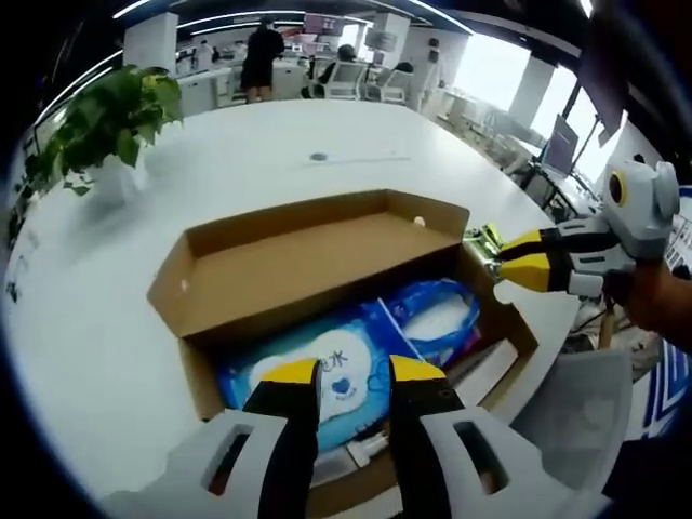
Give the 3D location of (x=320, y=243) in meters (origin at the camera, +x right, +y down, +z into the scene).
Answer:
(-0.039, -0.015, 0.256)

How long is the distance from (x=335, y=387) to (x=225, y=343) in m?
0.098

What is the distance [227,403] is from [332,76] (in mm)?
2737

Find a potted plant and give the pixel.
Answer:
(108, 119)

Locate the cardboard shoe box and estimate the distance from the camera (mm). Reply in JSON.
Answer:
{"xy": [314, 260], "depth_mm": 222}

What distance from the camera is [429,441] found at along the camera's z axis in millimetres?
47

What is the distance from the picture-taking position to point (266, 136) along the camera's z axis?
515 mm

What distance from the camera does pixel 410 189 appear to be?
0.451 metres

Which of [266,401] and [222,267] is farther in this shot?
[222,267]

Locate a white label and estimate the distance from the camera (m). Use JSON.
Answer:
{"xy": [335, 362], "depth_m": 0.180}

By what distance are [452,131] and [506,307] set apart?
4629 millimetres

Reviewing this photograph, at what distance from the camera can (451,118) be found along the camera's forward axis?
3.752 metres

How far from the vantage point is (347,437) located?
0.150m

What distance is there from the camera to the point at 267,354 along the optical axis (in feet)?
0.582

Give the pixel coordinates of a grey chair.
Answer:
[573, 422]

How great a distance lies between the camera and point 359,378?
0.175 metres

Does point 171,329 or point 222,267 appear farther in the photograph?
point 222,267

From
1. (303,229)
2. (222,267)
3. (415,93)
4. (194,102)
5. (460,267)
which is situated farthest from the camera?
(415,93)

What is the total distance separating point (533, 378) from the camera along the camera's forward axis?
0.747 ft

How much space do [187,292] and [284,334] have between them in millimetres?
103

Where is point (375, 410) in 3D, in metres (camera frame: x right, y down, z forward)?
(0.018, 0.131, 0.163)
